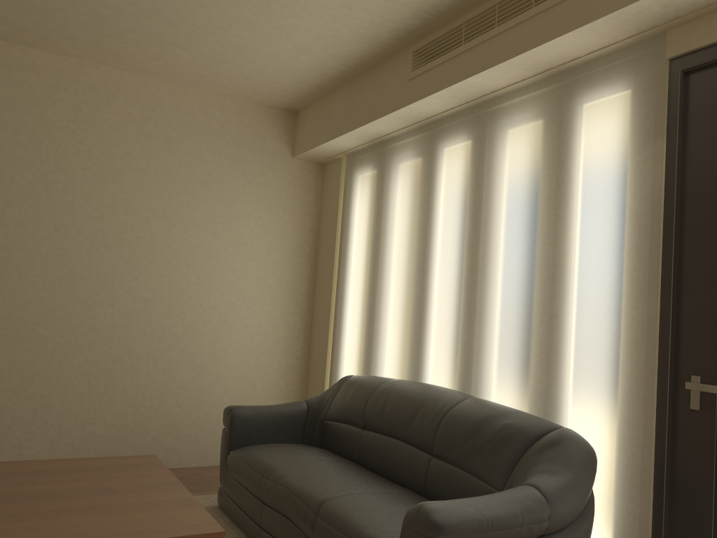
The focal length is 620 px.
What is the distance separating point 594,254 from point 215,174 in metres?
3.21

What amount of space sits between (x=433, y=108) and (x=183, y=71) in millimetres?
1999

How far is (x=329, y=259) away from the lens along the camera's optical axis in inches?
207

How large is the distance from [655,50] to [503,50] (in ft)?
2.38

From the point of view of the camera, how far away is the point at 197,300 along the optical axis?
4939 millimetres

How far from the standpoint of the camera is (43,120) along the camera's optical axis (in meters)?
4.43

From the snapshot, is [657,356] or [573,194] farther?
[573,194]

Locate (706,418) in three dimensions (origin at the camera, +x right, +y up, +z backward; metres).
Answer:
(1.33, -0.57, -2.38)

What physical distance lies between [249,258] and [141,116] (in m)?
1.38

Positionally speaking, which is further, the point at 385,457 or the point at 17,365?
the point at 17,365

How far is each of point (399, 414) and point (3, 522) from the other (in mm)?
1895

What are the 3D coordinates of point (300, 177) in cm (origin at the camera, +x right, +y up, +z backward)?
(-51, 80, -541)

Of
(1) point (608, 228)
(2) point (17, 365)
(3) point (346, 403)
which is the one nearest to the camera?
(1) point (608, 228)

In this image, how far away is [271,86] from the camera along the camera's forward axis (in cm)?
482

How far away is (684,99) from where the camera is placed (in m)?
2.58

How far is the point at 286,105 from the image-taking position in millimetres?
5244

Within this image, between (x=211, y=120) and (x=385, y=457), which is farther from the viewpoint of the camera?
(x=211, y=120)

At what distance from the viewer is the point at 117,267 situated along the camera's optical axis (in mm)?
4649

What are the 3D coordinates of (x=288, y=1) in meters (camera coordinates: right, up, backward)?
(-0.39, 1.50, -3.48)

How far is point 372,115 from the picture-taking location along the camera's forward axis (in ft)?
13.9

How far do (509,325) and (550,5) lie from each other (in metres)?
1.58

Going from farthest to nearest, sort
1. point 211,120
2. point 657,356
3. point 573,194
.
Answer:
point 211,120
point 573,194
point 657,356

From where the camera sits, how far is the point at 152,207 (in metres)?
4.79
